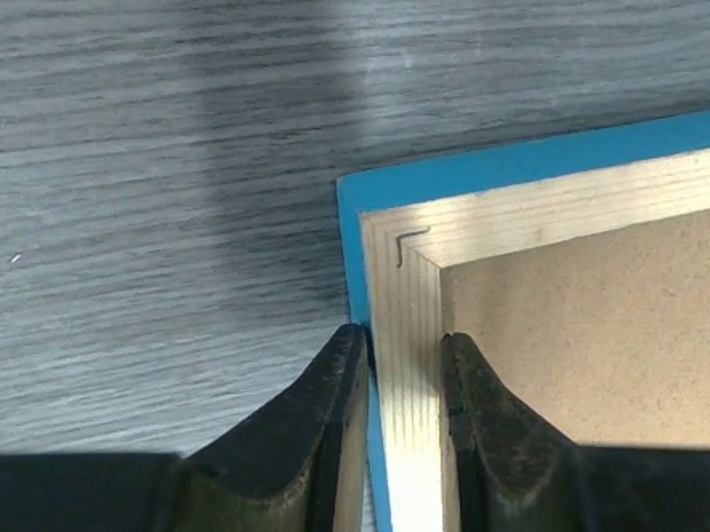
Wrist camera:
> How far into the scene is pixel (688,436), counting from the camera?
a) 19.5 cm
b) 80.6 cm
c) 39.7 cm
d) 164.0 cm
a
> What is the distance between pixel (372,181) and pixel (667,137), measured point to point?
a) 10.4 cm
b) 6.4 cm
b
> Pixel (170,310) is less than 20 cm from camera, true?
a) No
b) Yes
b
